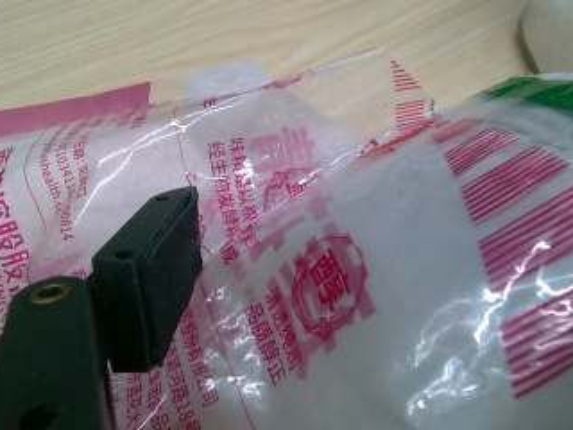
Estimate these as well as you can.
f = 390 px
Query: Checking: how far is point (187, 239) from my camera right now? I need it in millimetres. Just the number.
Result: 89
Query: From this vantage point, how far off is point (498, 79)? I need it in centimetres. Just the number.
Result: 17.8
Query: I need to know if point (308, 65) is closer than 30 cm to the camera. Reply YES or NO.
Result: YES.
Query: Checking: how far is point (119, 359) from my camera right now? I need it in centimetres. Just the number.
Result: 7.3
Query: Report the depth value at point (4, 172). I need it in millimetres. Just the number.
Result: 113
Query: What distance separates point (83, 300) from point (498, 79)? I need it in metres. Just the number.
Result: 0.190
